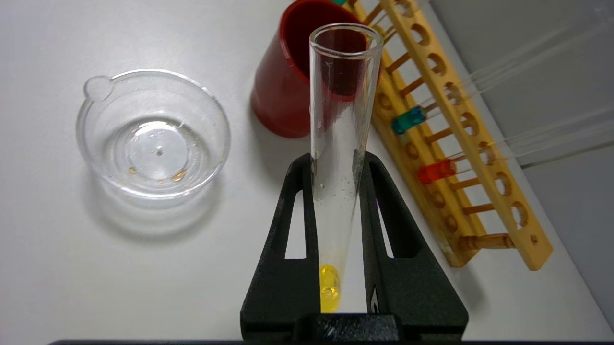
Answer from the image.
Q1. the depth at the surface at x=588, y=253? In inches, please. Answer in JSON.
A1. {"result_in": 16.6}

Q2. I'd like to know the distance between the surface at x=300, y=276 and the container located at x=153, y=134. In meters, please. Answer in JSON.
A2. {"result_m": 0.194}

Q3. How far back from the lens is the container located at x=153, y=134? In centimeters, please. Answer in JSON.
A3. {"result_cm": 23.3}

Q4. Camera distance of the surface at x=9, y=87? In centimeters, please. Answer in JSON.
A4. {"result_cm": 20.1}

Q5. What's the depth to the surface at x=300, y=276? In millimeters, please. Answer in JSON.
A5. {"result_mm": 89}

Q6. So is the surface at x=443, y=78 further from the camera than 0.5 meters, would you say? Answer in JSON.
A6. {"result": false}

